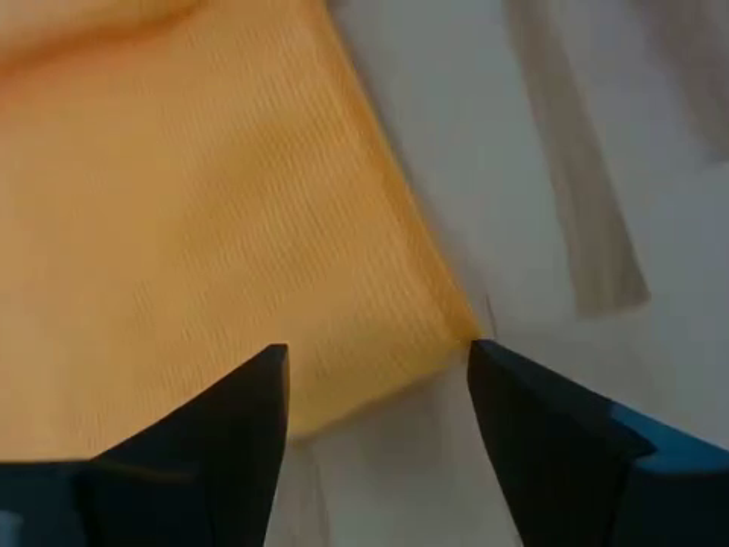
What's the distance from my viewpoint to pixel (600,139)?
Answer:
119 mm
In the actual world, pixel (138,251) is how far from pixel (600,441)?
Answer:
131 mm
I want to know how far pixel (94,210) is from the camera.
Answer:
151 mm
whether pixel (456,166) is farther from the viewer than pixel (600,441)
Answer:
Yes
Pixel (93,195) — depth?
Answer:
152 mm
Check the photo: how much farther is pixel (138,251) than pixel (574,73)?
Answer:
24 mm
